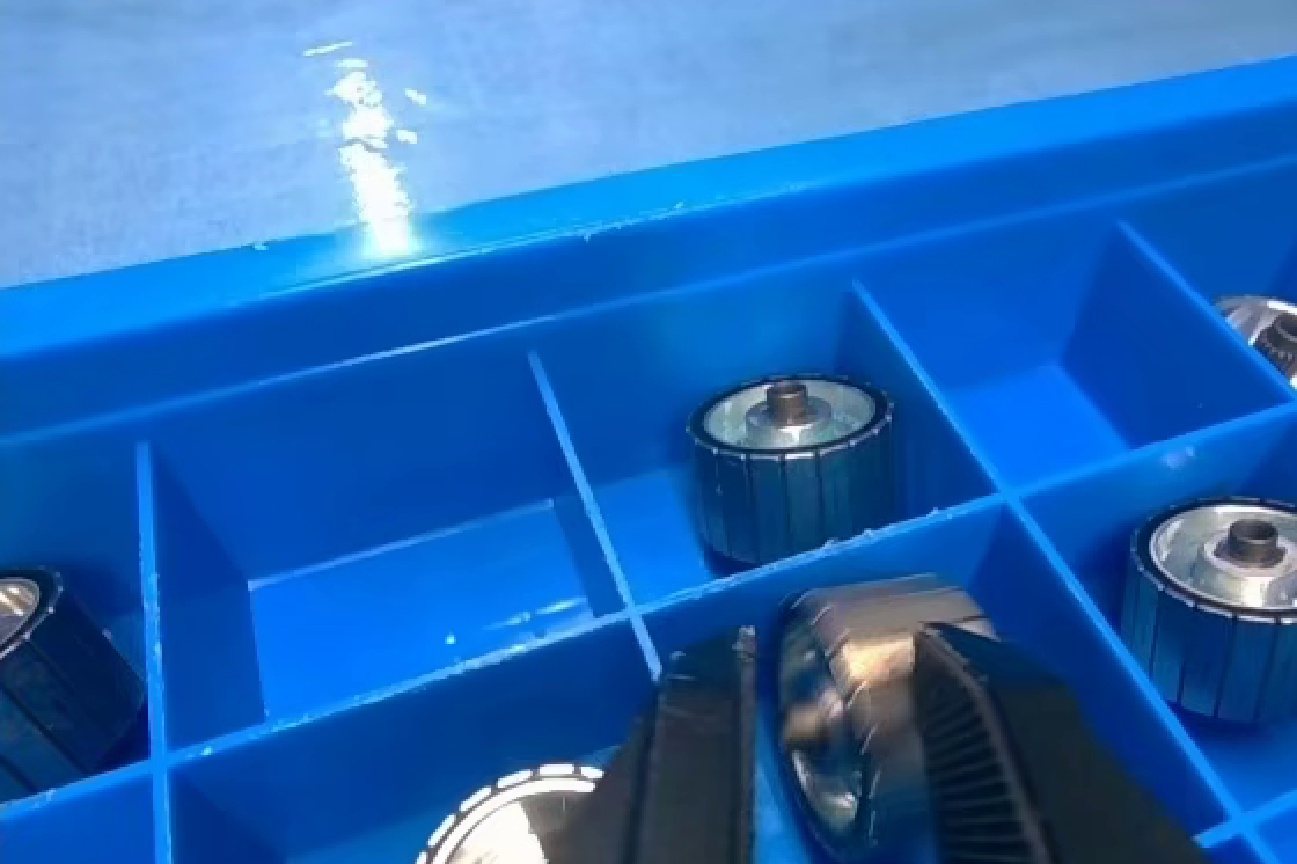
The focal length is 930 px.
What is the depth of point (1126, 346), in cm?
16.8
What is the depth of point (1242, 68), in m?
0.153
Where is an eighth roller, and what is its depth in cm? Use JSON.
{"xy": [844, 703], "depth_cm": 10.4}
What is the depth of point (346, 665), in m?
0.142
